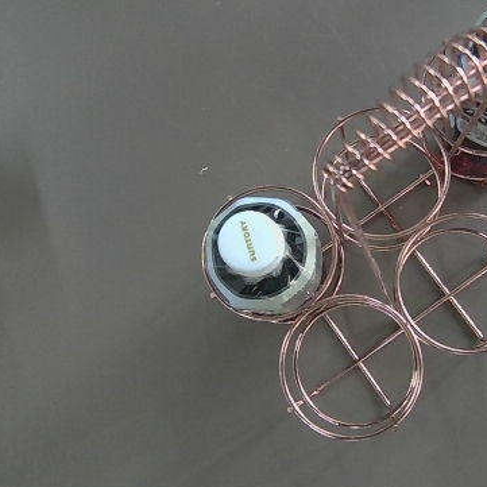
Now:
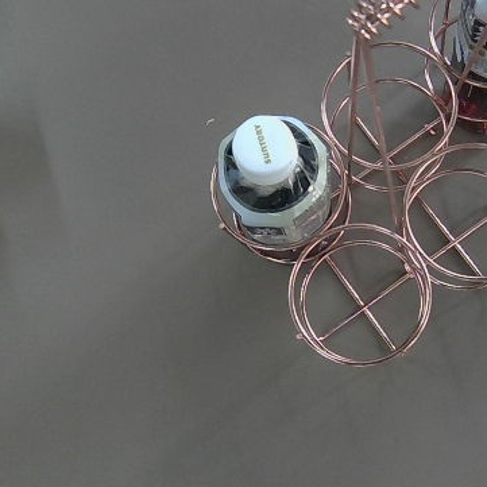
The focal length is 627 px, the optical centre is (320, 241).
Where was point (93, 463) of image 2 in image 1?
out of view
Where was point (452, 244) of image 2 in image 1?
[447, 298]
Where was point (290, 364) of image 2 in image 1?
[285, 419]
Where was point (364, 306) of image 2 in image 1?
[359, 360]
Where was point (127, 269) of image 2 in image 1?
[121, 320]
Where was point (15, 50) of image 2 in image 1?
[8, 95]
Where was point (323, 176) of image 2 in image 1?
[311, 259]
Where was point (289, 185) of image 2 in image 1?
[276, 274]
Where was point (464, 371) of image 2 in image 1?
[459, 427]
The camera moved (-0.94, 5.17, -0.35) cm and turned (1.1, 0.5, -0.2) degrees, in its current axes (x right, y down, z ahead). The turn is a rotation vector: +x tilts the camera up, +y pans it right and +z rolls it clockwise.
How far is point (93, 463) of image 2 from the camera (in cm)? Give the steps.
In image 1: out of view, so can't triangulate
Estimated depth ≈ 48.9 cm
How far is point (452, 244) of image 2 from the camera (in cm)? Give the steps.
In image 1: (447, 298)
Lens distortion: small
With the camera's turn undone = (447, 298) rotated by (-1.1, -0.5, 0.2) degrees = (441, 310)
Shift in y = 310 - 244 = 66 px
Pixels from centre = 310 - 241 = 69 px
Depth = (focal length × move down - pixels from centre × move ahead) / shift = (627 × 5.17 - 69 × (-0.35)) / 66 = (3241.59 - (-24.15)) / 66 = 3265.74 / 66 = 49.5 cm
